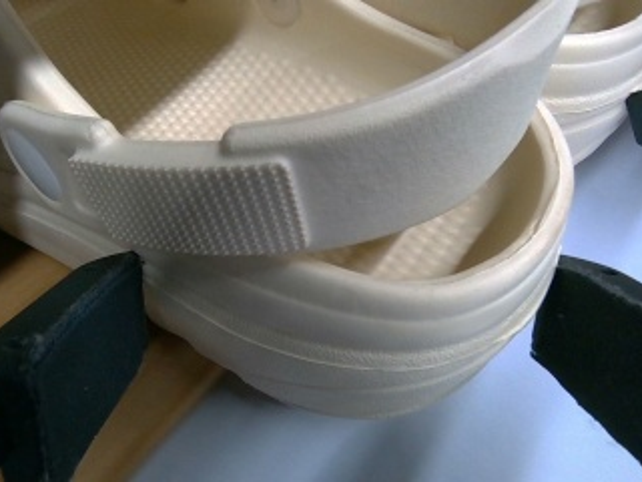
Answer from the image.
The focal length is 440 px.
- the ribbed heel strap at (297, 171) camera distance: 0.06 m.
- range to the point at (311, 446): 0.12 m.
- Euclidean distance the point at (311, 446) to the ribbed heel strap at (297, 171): 0.09 m.
